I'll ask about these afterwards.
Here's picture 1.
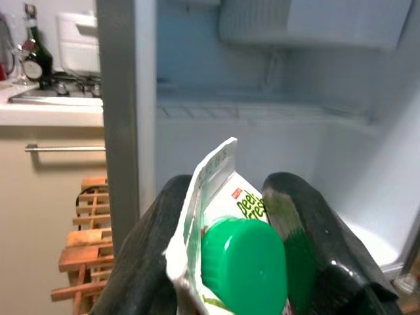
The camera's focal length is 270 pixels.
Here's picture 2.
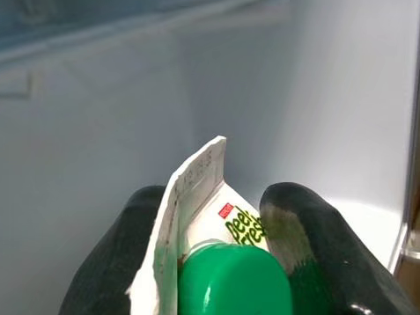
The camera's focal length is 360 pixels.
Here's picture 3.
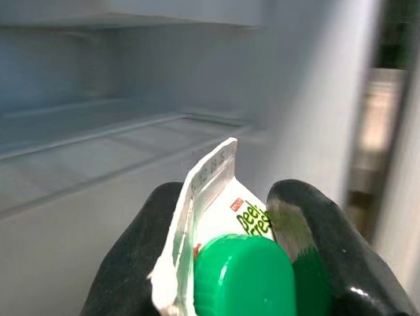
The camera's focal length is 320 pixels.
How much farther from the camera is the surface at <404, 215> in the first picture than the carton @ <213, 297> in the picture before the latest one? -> 0.309m
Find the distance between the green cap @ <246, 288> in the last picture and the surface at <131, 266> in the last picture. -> 0.024m
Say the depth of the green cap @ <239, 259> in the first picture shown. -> 0.066m
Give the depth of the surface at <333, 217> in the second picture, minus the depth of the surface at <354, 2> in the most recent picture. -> -0.200m
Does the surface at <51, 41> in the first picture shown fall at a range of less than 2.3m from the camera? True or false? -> true
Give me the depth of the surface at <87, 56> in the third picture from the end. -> 0.796m
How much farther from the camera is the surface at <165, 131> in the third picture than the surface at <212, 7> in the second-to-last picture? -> 0.065m
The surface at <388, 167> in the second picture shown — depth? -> 0.267m
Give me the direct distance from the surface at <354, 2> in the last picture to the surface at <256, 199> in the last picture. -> 0.249m
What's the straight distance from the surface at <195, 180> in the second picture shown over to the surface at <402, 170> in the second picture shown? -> 0.221m
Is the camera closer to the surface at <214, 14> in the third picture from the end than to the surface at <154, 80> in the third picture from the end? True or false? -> false
